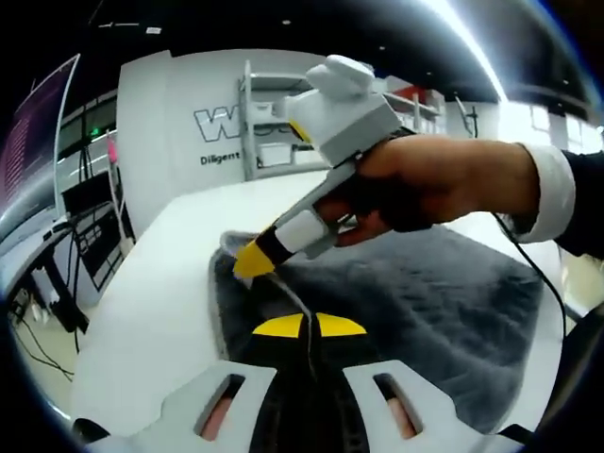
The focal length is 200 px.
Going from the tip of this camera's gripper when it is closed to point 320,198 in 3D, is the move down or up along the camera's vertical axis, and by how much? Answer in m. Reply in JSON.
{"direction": "up", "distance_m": 0.069}

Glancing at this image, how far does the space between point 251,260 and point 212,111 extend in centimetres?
270.2

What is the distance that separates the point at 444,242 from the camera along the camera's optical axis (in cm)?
26.2

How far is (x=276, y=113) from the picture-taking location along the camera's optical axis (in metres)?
2.11

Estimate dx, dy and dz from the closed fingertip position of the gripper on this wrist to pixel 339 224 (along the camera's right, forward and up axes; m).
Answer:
(0.029, 0.031, 0.052)

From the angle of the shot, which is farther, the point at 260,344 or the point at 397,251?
the point at 397,251

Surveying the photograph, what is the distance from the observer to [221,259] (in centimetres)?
25.1

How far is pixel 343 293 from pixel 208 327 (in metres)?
0.14

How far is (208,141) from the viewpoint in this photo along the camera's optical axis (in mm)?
2183

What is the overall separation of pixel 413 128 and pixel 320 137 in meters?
3.94

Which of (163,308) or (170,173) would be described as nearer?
(163,308)

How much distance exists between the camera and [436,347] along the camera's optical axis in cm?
10.9

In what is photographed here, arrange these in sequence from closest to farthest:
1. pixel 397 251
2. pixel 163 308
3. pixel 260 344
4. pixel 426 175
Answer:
pixel 260 344 < pixel 426 175 < pixel 163 308 < pixel 397 251

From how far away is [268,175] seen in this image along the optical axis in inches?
94.14

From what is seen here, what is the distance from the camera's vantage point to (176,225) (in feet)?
1.48

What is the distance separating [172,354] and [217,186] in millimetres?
2603

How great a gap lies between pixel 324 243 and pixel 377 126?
3.79 inches

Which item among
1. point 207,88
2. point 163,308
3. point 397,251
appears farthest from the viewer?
point 207,88

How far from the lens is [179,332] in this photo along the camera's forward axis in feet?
0.48

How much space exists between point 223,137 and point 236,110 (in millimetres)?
404

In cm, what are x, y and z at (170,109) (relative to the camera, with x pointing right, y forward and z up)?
(-170.3, 177.4, 146.6)

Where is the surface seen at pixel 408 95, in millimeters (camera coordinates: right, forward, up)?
(2380, 3471, 3029)

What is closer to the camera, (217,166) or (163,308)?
(163,308)

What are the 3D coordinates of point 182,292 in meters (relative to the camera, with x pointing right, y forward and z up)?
(-0.152, 0.204, -0.081)

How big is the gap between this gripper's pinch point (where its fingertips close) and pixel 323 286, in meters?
0.08

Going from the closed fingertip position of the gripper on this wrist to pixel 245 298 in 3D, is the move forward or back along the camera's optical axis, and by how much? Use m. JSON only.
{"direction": "forward", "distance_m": 0.062}

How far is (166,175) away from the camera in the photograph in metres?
2.01
